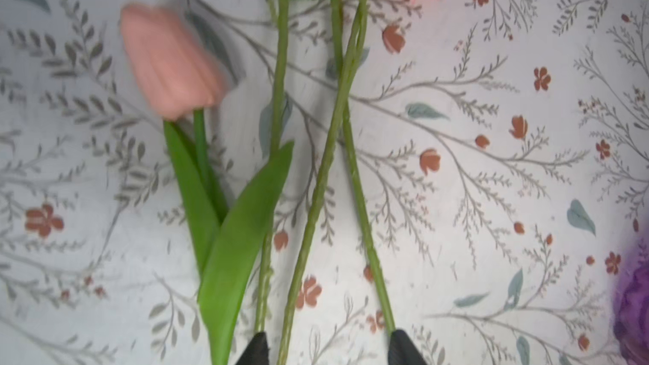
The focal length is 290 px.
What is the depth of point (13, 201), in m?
0.13
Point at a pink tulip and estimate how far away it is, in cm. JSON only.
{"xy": [178, 76], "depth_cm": 11.8}
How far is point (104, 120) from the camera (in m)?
0.14
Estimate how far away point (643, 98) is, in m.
0.23
